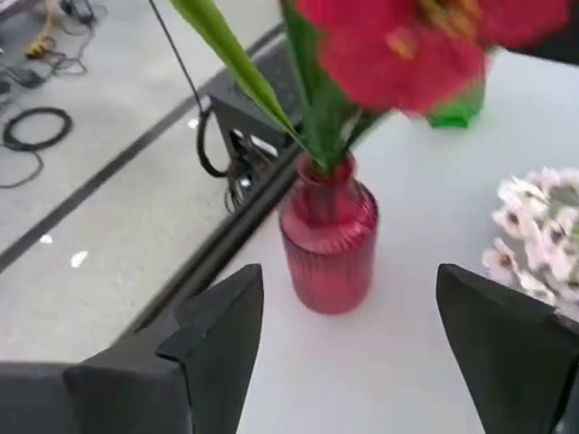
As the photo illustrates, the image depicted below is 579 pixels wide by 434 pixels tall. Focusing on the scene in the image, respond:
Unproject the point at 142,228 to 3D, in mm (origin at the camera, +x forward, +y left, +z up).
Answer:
(1460, 531, -43)

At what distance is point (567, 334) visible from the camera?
6.2 centimetres

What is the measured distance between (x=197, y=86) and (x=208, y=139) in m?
0.588

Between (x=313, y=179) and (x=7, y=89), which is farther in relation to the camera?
(x=7, y=89)

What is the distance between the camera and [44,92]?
6.696ft

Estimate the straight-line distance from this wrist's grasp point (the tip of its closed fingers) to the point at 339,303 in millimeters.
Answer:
160

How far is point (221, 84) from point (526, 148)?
2.425ft

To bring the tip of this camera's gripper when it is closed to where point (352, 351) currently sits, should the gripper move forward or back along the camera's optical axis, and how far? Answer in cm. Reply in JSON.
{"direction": "forward", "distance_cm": 15.3}

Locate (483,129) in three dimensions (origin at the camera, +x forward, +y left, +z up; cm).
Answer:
(36.6, -18.8, 8.5)

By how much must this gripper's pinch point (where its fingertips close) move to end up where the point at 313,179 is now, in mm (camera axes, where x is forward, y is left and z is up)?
(85, 6, 39)

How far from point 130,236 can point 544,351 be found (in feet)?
4.967

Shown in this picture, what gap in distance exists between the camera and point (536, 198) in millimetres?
310

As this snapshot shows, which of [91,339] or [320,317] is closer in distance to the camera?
[320,317]

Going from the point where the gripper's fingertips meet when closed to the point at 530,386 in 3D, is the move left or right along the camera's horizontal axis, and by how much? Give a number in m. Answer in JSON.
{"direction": "right", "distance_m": 0.024}

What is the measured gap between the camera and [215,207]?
4.833 ft

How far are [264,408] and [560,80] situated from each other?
42.9cm

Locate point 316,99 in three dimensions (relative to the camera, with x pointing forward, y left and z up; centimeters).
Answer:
(14.5, -1.0, 4.3)

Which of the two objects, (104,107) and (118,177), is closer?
(118,177)

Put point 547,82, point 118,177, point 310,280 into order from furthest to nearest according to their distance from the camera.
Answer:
point 118,177, point 547,82, point 310,280

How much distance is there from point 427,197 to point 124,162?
158.9 cm

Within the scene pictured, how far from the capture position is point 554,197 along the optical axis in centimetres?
31.0

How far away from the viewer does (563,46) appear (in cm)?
12.8

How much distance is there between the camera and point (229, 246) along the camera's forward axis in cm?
30.9

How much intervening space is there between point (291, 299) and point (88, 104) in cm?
201.2

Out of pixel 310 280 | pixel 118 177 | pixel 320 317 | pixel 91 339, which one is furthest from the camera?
pixel 118 177

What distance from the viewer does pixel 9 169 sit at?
1735 mm

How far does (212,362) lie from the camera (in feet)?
0.228
